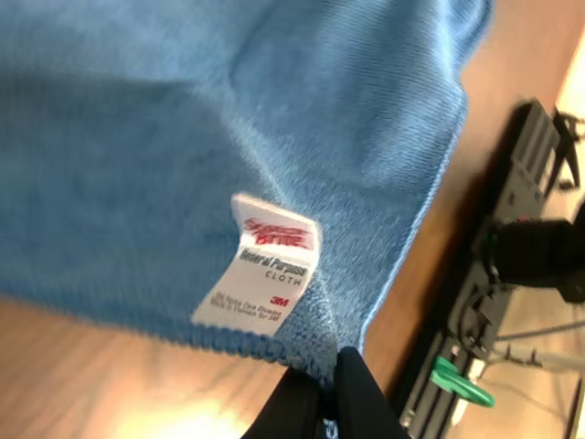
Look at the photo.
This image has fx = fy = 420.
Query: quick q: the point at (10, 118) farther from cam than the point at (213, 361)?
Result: nope
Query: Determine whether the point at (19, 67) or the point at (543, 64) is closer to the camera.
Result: the point at (19, 67)
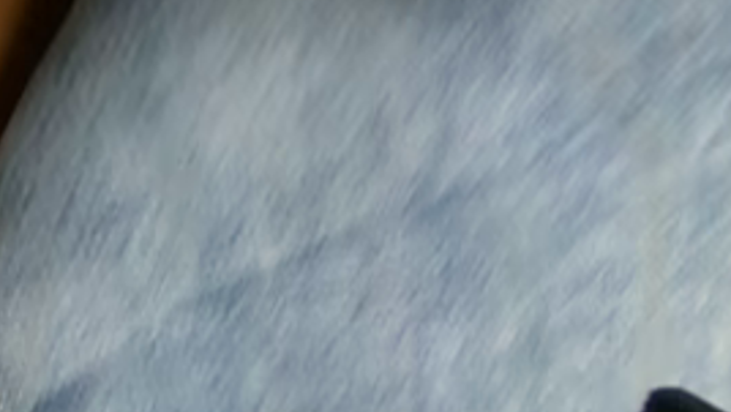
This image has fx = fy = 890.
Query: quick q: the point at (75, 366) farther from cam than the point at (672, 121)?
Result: nope
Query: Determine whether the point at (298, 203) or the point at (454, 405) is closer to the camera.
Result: the point at (298, 203)
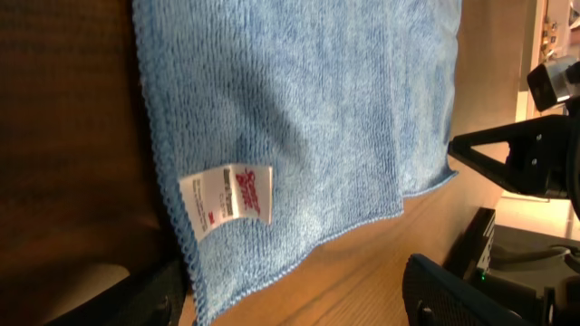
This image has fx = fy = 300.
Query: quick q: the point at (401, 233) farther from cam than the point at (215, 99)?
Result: yep
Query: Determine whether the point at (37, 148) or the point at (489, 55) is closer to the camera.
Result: the point at (37, 148)
